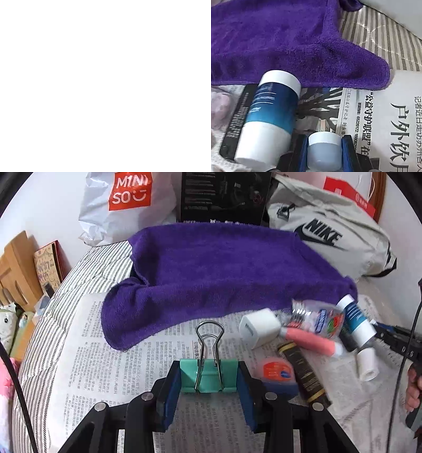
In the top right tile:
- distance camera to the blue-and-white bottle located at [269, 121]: 4.3 in
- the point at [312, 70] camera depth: 6.3 in
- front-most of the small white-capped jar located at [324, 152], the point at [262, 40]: the small white-capped jar located at [324, 152]
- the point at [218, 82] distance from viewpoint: 7.4 in
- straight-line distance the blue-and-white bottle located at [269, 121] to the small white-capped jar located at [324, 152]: 1.6 in
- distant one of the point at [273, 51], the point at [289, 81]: the point at [273, 51]
